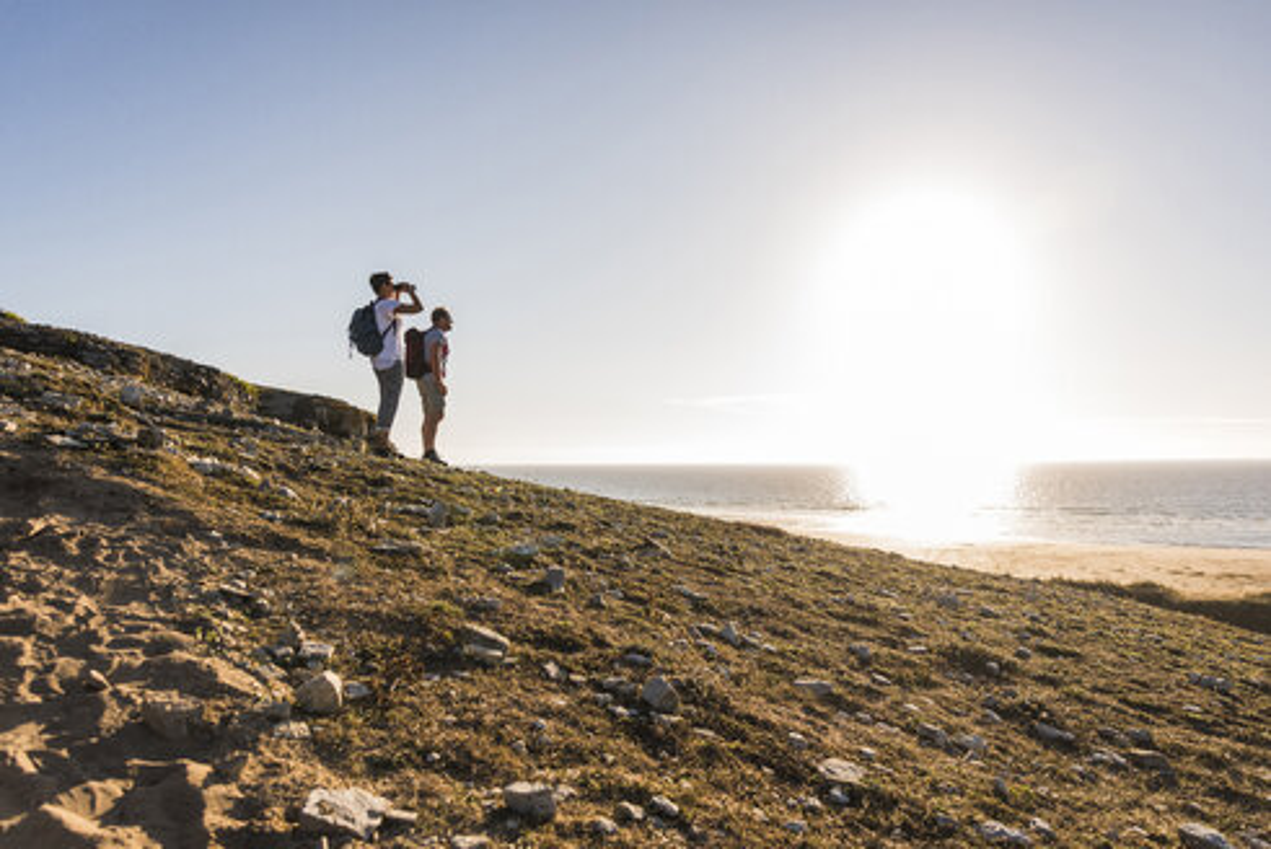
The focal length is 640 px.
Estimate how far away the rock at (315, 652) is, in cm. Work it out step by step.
Edges: (297, 649), (334, 654)
True size ≈ 28.7 cm
Apparent size = √((334 - 297)² + (654 - 649)²) = 37 px
Distance = focal length · true size / apparent size = 640 · 28.7 / 37 = 496.4 cm
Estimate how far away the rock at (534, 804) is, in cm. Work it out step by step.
Edges: (503, 800), (559, 800)
True size ≈ 33.2 cm
Apparent size = 559 - 503 = 56 px
Distance = focal length · true size / apparent size = 640 · 33.2 / 56 = 379.4 cm
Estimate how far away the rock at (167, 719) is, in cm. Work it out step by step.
Edges: (140, 715), (201, 715)
True size ≈ 35.4 cm
Apparent size = 201 - 140 = 61 px
Distance = focal length · true size / apparent size = 640 · 35.4 / 61 = 371.4 cm
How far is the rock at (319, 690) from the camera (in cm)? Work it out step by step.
Edges: (294, 693), (344, 693)
True size ≈ 33.3 cm
Apparent size = 344 - 294 = 50 px
Distance = focal length · true size / apparent size = 640 · 33.3 / 50 = 426.2 cm
